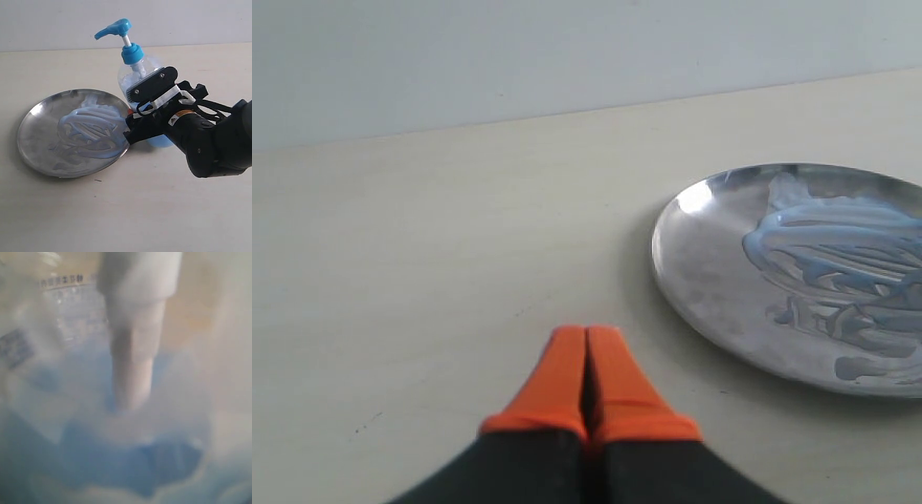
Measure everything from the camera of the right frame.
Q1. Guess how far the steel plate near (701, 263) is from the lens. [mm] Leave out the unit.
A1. 393

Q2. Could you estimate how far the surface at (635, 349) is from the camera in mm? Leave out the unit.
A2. 334

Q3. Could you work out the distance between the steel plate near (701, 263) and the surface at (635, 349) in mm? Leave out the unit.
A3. 97

